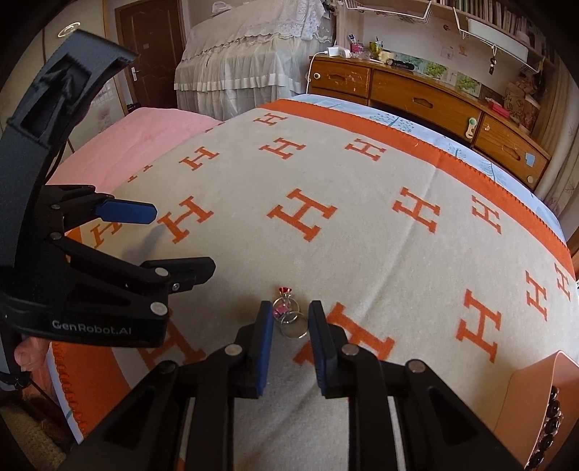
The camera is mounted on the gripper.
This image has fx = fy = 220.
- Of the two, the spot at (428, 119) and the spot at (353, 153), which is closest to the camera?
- It looks like the spot at (353, 153) is nearer.
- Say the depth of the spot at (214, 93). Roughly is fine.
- It's about 1229 mm away.
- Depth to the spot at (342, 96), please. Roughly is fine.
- 850 mm.
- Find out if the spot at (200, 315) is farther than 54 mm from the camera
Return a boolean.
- true
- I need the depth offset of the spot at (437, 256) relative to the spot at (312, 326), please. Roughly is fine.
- 46 mm farther.
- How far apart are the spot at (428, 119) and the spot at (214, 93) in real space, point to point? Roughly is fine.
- Estimated: 1377 mm.
